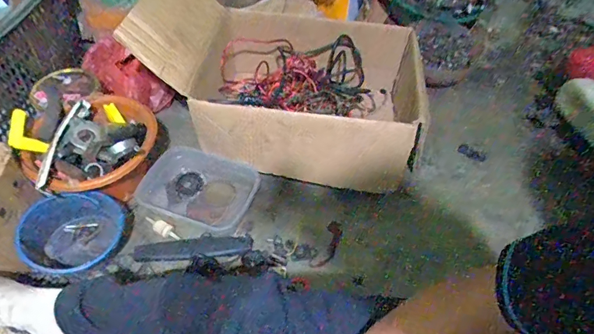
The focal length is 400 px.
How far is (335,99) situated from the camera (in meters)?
1.01

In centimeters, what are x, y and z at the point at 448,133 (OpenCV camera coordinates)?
(40.3, -8.9, 107.0)

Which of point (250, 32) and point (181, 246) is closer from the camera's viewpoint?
point (181, 246)

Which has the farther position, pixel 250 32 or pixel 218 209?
pixel 250 32

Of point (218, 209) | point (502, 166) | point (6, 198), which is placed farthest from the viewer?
point (502, 166)

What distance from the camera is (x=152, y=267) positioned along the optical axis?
0.84 meters

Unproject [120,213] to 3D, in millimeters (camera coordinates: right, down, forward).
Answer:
(-370, 98, 844)

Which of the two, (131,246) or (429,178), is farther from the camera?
(429,178)

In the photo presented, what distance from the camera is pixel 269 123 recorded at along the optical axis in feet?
2.81

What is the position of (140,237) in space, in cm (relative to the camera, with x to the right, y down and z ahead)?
(-33.2, 14.9, 85.4)

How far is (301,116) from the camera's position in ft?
2.72

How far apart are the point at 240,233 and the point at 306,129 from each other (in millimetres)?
266

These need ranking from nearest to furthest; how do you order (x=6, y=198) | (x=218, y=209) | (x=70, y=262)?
(x=6, y=198)
(x=70, y=262)
(x=218, y=209)

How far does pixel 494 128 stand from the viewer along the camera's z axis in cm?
105.1

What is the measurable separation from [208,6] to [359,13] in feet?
2.77

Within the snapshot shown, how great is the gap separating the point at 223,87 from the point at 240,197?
0.944 ft

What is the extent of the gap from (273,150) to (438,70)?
22.76 inches

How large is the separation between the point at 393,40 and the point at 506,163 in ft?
1.49

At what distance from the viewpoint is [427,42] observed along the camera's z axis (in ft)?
3.62

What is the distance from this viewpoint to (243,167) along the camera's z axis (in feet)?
3.11

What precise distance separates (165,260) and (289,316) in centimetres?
28.4

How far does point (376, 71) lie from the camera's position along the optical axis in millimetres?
1336

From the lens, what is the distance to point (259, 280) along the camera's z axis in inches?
32.09
